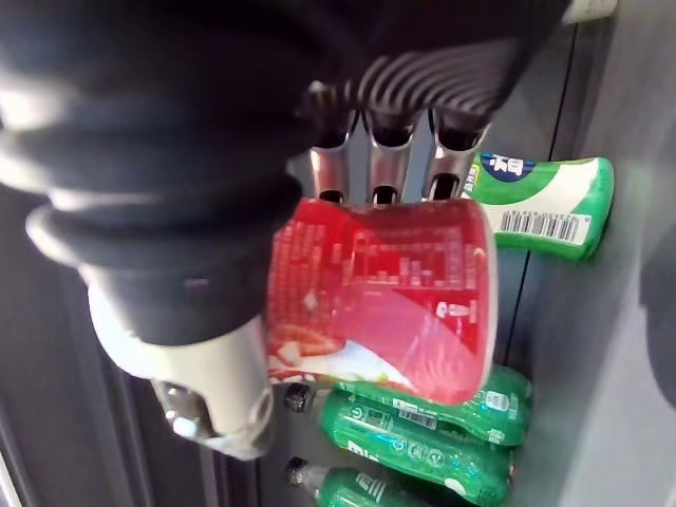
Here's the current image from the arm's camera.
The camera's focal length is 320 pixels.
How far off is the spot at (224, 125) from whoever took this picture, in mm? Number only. 44
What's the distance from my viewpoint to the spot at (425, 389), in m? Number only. 0.093
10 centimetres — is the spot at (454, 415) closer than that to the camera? No
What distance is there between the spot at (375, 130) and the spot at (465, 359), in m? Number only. 0.078
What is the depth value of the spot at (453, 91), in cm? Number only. 7.3
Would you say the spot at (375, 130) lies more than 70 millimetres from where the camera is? Yes
